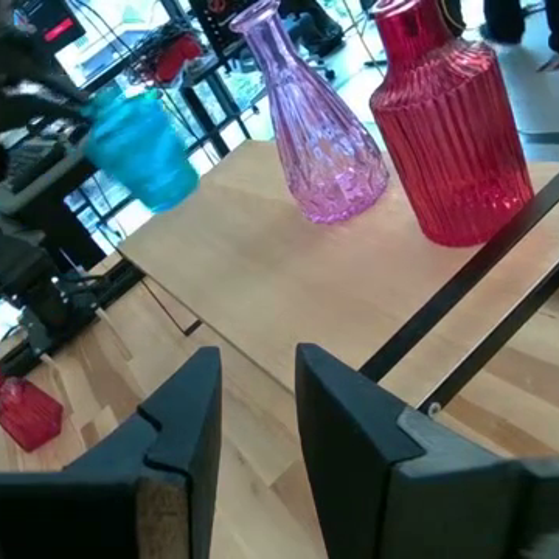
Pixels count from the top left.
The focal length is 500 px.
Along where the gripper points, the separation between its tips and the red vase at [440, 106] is 14 centimetres.
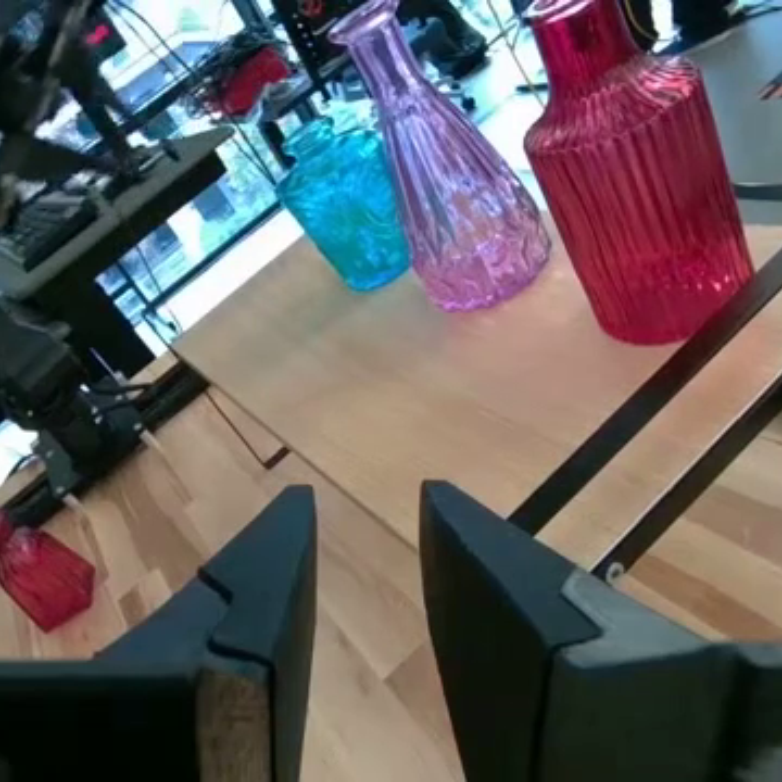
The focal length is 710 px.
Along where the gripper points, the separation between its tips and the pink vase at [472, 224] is 25 centimetres.
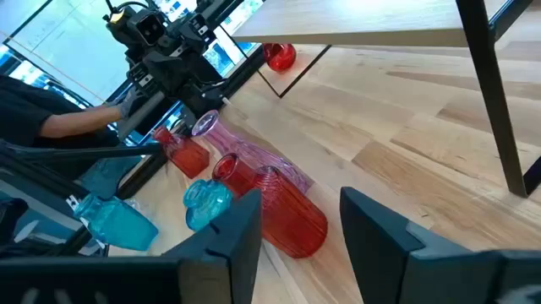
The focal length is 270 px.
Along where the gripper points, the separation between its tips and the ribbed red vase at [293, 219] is 12 centimetres.
